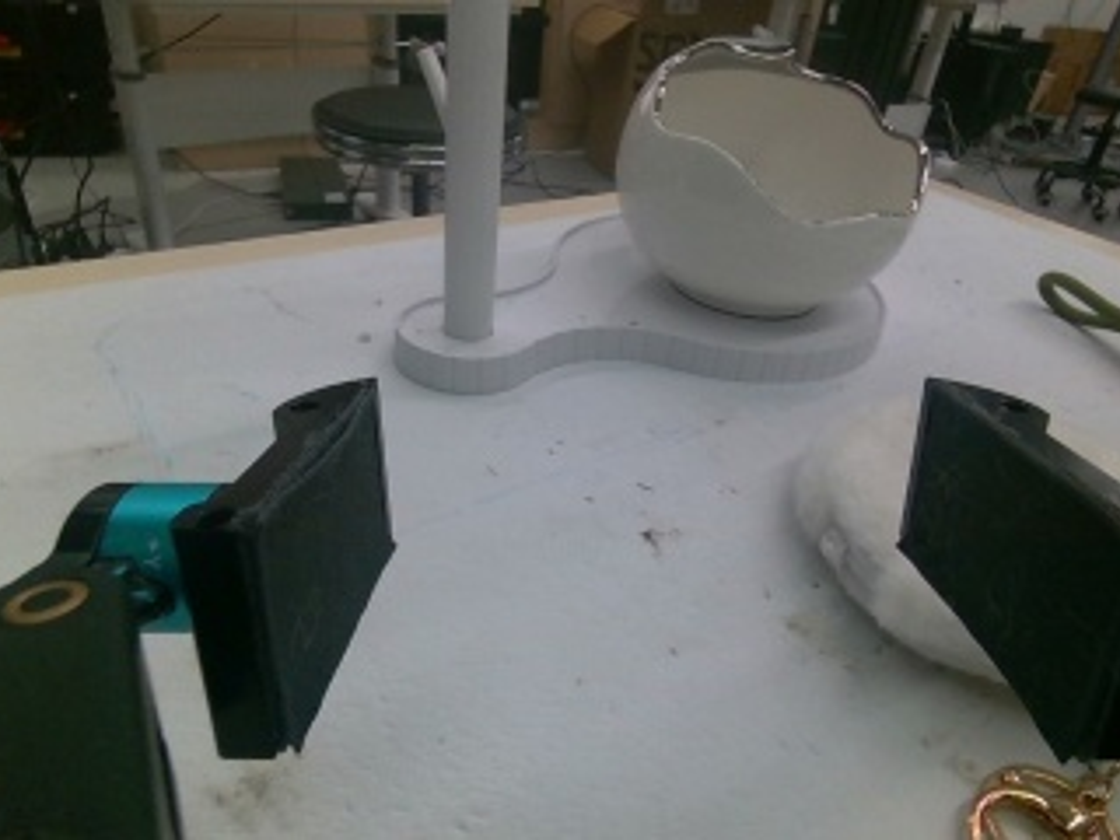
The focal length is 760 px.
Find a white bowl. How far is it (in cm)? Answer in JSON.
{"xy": [775, 229], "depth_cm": 29.7}
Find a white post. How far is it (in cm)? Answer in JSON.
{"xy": [463, 89], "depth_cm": 25.7}
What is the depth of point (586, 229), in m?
0.426
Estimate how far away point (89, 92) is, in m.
2.224
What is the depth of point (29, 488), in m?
0.227
